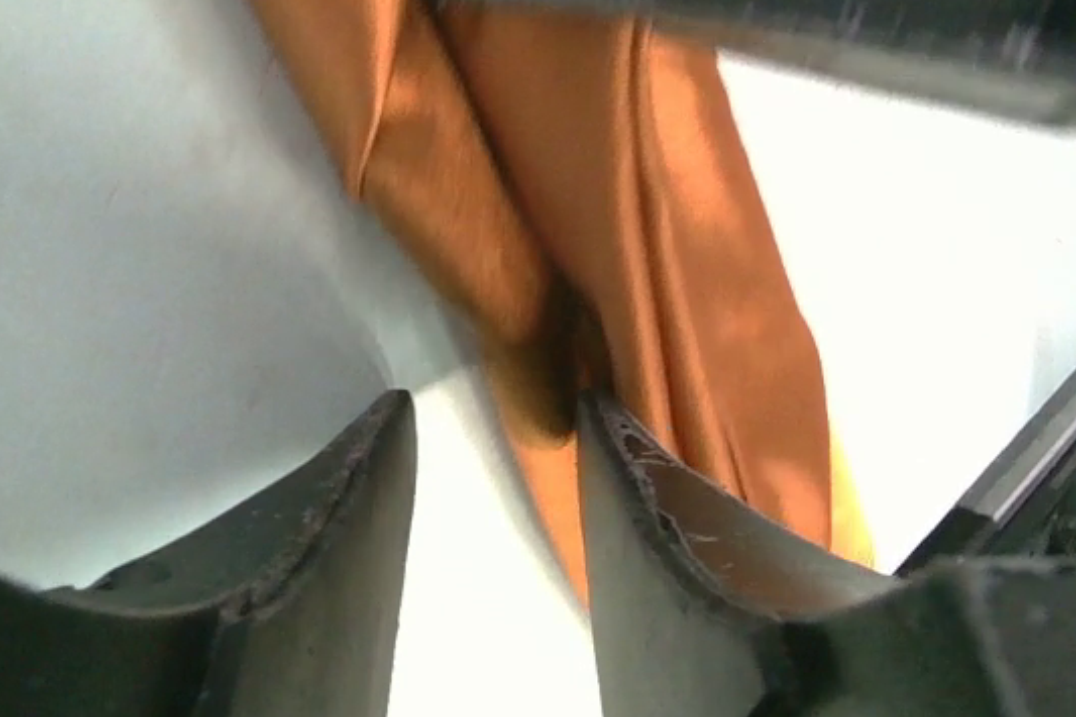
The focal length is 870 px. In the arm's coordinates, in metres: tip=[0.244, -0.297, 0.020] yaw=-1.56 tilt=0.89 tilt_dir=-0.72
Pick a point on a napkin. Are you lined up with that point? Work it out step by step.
Napkin: at (642, 200)
Where the gripper would land if lowered vertically: (441, 387)
Offset right in the image ≈ 0.026 m
Offset up in the image ≈ 0.035 m
Image right, in the arm's axes = (cos(yaw), sin(yaw)) = (cos(-1.56), sin(-1.56)) = (0.011, -1.000)
Image up, in the arm's axes = (-sin(yaw), cos(yaw)) = (1.000, 0.011)
Move = offset right · image right + offset up · image up = 0.026 · (0.011, -1.000) + 0.035 · (1.000, 0.011) = (0.035, -0.026) m
Goal = tip + move = (0.244, -0.297) + (0.035, -0.026) = (0.279, -0.323) m
Distance to move = √(0.035² + (-0.026)²) = 0.044 m
Lined up (within 0.02 m)? 0.044 ≥ 0.02, so no
